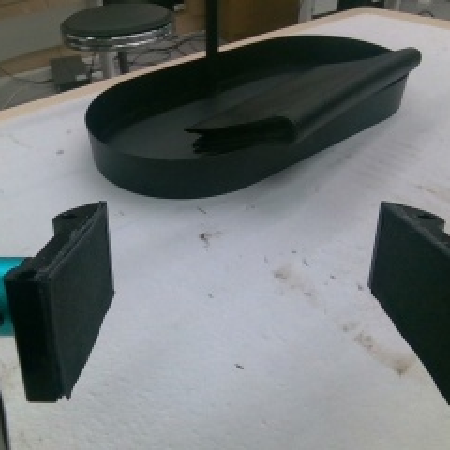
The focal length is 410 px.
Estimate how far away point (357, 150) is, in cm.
30.1
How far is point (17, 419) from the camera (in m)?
0.158
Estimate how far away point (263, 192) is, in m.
0.267
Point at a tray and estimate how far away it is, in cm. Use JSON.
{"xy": [184, 179], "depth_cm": 25.3}
